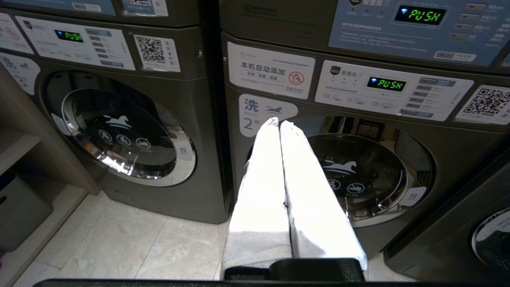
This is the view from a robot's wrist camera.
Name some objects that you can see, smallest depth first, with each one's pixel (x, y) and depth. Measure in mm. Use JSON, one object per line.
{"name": "dark grey washing machine", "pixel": [396, 102], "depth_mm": 548}
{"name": "dark grey washing machine", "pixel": [134, 103], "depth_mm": 769}
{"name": "dark grey washing machine", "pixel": [466, 238], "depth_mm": 839}

